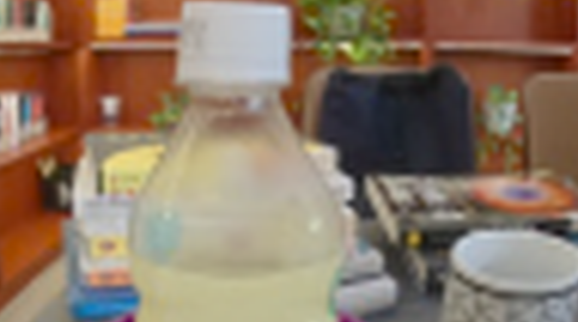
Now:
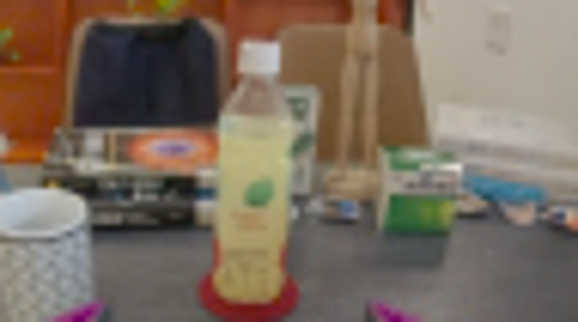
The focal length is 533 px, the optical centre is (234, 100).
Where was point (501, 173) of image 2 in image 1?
out of view
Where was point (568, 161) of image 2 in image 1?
out of view
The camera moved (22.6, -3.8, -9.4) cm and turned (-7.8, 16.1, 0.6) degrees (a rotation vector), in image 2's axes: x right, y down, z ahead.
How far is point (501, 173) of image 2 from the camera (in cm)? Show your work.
In image 1: out of view, so can't triangulate
Depth ≈ 62.1 cm
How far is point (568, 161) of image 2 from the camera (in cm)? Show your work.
In image 1: out of view, so can't triangulate
Depth ≈ 58.4 cm
